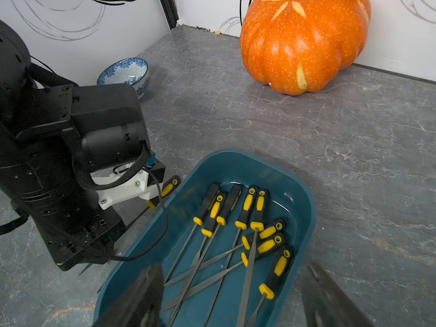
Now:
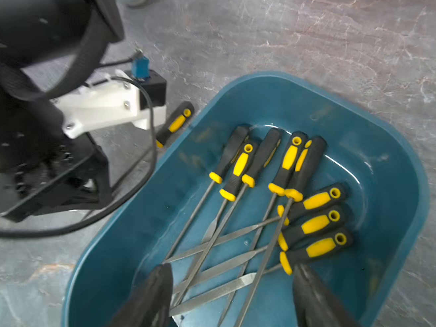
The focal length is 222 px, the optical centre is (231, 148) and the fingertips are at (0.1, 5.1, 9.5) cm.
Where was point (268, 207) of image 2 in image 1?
[235, 238]
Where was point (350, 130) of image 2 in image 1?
[283, 182]
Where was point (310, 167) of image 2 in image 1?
[262, 208]
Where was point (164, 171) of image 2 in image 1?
[160, 220]
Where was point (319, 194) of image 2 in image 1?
[269, 228]
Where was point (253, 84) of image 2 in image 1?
[221, 157]
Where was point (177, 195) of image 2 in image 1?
[171, 237]
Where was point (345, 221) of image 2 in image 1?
[285, 242]
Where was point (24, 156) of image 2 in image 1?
[75, 223]
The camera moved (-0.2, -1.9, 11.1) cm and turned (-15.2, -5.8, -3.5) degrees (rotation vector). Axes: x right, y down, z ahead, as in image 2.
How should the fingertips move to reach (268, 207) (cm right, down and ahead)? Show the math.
In image 1: (235, 238)
Lens distortion: small, but non-square pixels can throw off triangulation
Depth ~ 20.8 cm
Right of the camera ~ 3.4 cm
Down from the camera ~ 5.1 cm
From the fingertips = (right, down, depth) - fingertips = (3.4, 5.1, 20.8) - (0.1, 5.1, 9.5) = (3.3, 0.0, 11.3) cm
Would the fingertips close on that exact spot? no
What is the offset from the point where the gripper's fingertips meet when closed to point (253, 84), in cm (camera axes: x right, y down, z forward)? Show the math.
In image 1: (221, 157)
Lens distortion: small, but non-square pixels can throw off triangulation
Depth ~ 19.7 cm
Right of the camera ~ 1.9 cm
Down from the camera ~ -5.3 cm
From the fingertips = (right, down, depth) - fingertips = (1.9, -5.3, 19.7) - (0.1, 5.1, 9.5) = (1.8, -10.4, 10.2) cm
Would the fingertips close on that exact spot? no
